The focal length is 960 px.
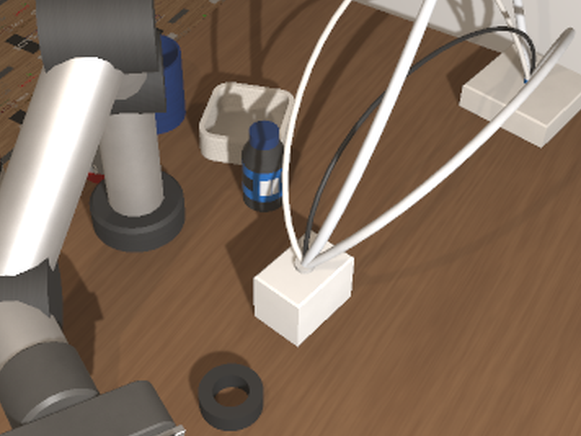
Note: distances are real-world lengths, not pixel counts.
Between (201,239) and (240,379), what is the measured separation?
0.602ft

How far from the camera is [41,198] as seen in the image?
665 millimetres

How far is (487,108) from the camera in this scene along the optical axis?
3.562 feet

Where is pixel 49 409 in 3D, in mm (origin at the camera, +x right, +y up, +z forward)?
(-154, -122, 612)

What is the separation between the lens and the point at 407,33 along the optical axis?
1211 mm

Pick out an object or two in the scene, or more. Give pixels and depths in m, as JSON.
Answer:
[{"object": "tray", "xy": [237, 116], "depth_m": 1.090}, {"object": "bottle", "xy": [263, 167], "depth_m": 0.945}]

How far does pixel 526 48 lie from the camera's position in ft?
3.514

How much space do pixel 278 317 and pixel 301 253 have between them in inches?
2.44

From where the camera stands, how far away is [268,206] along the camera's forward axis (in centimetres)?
98.7

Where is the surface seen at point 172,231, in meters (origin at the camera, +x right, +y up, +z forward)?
(-0.117, -0.013, 0.950)

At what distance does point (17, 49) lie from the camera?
2.605 meters

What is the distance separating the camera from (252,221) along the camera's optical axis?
3.225 feet

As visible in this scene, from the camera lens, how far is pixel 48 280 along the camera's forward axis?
0.675 meters
